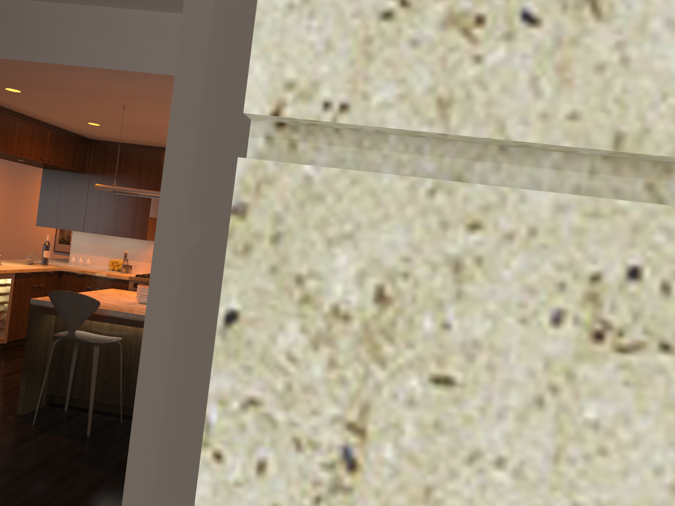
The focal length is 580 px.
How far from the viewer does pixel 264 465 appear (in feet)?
0.82

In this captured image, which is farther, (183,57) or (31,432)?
(31,432)

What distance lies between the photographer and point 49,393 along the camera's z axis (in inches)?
190

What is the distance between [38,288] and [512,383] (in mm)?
7562

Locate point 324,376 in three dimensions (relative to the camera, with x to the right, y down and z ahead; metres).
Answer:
(-0.01, 0.05, 0.25)

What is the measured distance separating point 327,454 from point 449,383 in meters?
0.06

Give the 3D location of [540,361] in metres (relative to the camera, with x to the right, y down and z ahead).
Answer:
(0.08, 0.04, 0.24)

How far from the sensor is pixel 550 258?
24cm

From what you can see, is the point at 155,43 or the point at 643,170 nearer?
the point at 643,170

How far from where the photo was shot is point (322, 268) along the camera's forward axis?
9.7 inches

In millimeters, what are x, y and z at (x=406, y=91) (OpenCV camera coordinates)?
(29, -67, 242)

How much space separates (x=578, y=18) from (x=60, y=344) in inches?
206

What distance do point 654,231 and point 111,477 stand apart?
4.02 meters

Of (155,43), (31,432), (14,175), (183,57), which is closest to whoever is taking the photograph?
(183,57)

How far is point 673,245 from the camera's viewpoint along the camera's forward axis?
0.76ft

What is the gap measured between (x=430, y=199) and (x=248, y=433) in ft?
0.41

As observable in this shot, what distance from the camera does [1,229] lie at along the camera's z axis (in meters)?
11.9

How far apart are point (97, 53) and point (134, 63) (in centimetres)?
26

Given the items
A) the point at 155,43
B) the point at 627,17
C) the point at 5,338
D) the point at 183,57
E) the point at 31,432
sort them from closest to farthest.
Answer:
the point at 627,17 → the point at 183,57 → the point at 155,43 → the point at 31,432 → the point at 5,338

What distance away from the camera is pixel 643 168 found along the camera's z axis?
0.24 meters

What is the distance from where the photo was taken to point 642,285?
0.23 meters

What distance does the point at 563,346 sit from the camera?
24 centimetres

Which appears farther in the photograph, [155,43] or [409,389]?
[155,43]
